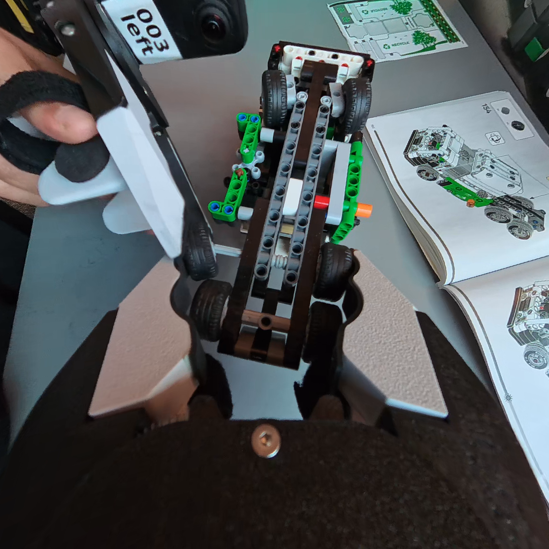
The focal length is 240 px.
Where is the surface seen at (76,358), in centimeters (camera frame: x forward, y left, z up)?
(7.0, 5.8, -2.5)

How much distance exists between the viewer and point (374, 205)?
0.780 ft

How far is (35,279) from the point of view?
20.5 cm

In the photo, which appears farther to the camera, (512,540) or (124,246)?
(124,246)

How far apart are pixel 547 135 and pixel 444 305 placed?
0.239 m

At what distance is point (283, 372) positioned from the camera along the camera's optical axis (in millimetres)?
192

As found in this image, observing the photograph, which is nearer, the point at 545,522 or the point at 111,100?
the point at 545,522

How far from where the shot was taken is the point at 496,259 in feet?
0.685

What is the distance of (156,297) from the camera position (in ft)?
0.305

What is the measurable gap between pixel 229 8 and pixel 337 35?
23.3 cm

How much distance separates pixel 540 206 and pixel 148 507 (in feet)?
1.078

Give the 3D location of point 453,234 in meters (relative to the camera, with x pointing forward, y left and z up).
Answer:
(0.210, -0.152, 0.034)

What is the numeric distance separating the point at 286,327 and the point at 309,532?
0.266ft

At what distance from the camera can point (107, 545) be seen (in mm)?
37

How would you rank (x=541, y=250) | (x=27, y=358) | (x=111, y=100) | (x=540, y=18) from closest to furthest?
(x=111, y=100) → (x=27, y=358) → (x=541, y=250) → (x=540, y=18)

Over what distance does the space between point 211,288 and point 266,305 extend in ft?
0.098

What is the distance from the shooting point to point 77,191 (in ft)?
0.363

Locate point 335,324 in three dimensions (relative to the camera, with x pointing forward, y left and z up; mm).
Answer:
(111, -27, -23)

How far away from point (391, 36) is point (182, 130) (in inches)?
11.41

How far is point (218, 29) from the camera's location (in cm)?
15.7

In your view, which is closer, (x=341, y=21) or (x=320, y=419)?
(x=320, y=419)

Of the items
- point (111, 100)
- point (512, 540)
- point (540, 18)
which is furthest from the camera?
point (540, 18)

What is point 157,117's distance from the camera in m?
0.161
